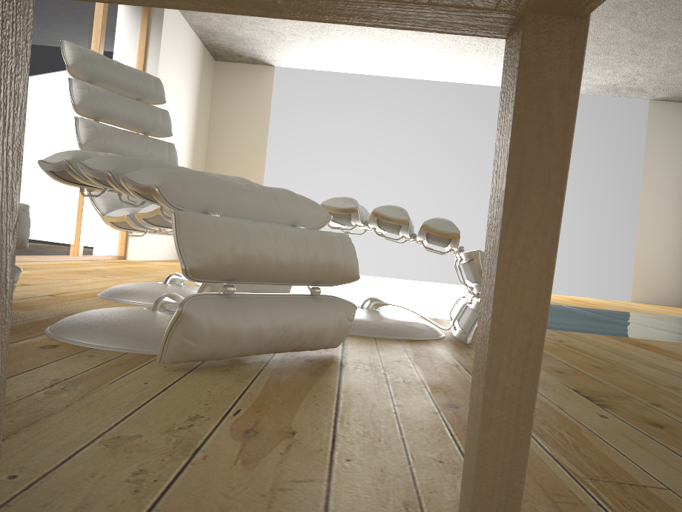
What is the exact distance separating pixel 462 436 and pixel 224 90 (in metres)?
7.59

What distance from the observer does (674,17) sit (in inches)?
213

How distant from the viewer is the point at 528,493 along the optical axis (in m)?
0.76

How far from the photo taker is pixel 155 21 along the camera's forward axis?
593cm

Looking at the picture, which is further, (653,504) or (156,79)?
(156,79)

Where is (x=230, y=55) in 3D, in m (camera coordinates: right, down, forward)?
(-1.31, -2.38, 7.73)

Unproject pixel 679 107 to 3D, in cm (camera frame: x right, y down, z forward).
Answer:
(408, -178, 791)

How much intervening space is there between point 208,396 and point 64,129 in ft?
13.2

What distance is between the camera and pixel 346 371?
1.41m

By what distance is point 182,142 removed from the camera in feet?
22.9

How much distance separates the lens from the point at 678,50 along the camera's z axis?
20.2 feet

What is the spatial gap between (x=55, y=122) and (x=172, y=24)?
7.36 ft

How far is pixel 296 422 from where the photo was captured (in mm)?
959

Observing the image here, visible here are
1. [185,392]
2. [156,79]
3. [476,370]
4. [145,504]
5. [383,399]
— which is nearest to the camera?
[476,370]

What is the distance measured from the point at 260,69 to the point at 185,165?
171cm

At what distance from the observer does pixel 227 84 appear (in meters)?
8.03

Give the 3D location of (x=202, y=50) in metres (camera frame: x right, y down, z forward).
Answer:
(-1.57, -2.32, 7.40)

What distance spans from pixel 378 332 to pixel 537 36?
1.76m

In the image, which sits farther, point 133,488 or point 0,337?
point 133,488

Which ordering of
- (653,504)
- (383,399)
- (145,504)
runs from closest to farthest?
1. (145,504)
2. (653,504)
3. (383,399)

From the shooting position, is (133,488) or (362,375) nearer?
(133,488)

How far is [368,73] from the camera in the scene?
7.92m

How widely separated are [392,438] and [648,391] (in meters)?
0.89
